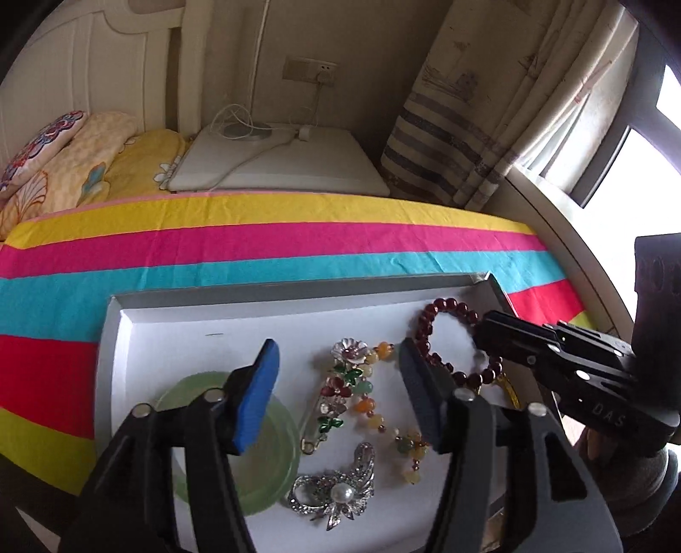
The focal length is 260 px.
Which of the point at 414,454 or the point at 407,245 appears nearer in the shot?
the point at 414,454

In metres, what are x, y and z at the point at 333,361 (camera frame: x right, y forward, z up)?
(-0.004, 0.156, -0.050)

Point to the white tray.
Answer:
[115,340]

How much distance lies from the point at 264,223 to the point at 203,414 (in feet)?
0.612

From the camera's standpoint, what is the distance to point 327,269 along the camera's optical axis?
209 mm

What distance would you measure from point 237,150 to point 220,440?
2.262 feet

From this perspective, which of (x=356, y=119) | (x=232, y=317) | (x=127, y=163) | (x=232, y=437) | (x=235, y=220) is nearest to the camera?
(x=232, y=437)

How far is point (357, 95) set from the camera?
29.06 inches

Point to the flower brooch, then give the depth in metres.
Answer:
(341, 383), 0.142 metres

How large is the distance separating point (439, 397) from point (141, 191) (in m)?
0.646

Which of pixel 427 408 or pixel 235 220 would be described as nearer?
pixel 427 408

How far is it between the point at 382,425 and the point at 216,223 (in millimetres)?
204

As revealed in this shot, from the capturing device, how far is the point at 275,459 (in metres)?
0.100

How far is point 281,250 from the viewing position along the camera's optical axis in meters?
0.209

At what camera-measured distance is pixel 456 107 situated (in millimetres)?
512

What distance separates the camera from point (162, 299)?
0.130 metres

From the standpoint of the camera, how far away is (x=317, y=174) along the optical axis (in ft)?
1.912

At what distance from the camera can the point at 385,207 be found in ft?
0.941

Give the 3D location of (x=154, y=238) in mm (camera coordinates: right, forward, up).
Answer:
(-159, 183, 36)
